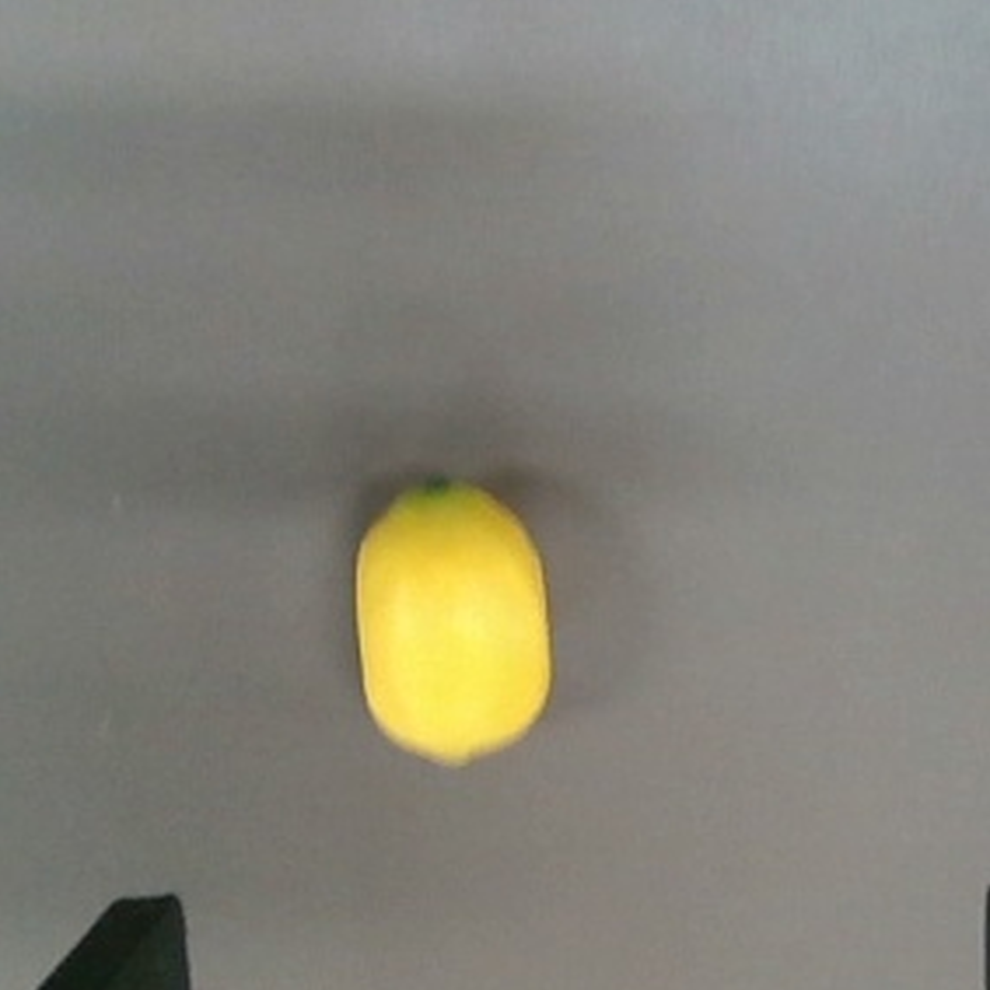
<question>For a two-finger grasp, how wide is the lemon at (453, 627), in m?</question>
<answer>Looks like 0.06 m.</answer>
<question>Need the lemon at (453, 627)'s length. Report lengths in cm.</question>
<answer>close to 9 cm</answer>
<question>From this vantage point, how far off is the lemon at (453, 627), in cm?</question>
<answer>Approximately 41 cm.</answer>
